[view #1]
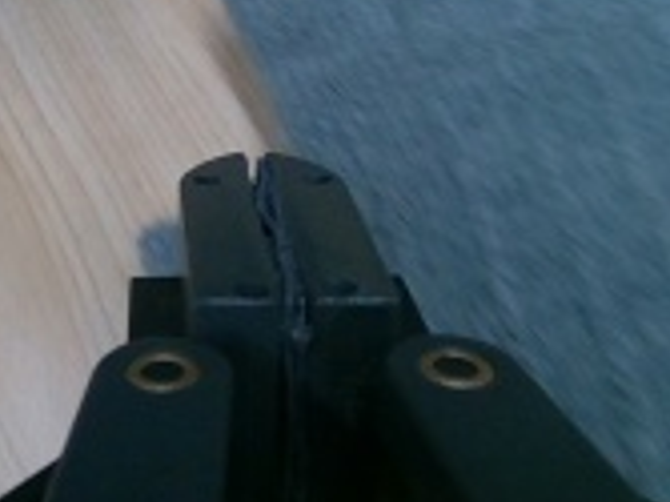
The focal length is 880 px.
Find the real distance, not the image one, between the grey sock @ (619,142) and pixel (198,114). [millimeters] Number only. 67
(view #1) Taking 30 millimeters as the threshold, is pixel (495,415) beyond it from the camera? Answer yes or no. Yes
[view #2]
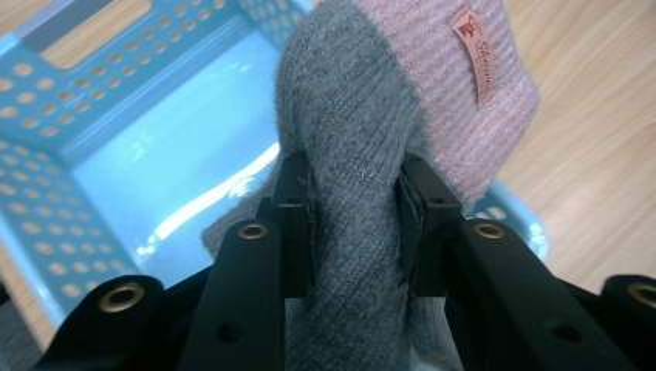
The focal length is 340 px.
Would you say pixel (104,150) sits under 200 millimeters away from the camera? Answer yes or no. No
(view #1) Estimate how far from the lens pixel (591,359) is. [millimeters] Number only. 137
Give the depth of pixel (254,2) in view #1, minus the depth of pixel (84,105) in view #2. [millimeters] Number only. -110
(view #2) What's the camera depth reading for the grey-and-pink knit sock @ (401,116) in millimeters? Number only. 100
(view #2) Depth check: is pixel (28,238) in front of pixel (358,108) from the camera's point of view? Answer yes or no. No
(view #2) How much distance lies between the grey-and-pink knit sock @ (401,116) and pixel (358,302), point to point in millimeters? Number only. 55
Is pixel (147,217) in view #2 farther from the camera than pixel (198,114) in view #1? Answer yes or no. Yes
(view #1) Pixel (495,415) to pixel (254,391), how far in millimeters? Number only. 20
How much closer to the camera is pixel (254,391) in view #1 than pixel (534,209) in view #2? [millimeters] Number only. 172
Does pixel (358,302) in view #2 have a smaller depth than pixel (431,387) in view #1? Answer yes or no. No
